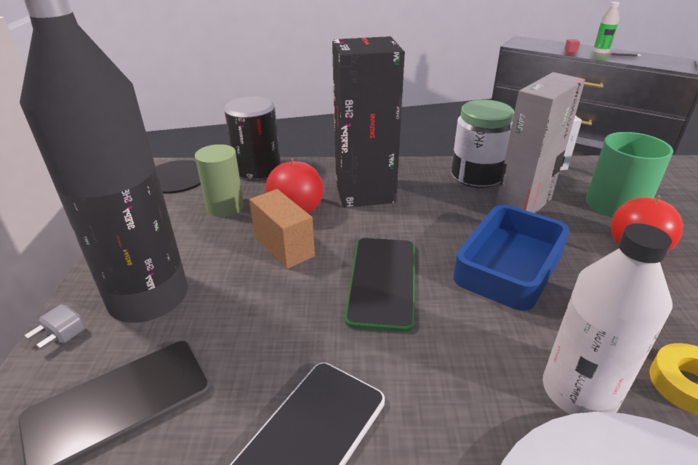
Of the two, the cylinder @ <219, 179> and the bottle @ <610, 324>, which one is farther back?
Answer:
cylinder
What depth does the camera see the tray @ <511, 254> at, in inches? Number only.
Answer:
23.4
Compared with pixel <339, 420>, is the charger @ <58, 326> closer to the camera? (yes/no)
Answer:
no
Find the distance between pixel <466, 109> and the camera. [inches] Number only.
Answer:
27.2
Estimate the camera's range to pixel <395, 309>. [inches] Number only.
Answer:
20.2
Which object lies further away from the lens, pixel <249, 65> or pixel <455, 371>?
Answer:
pixel <249, 65>
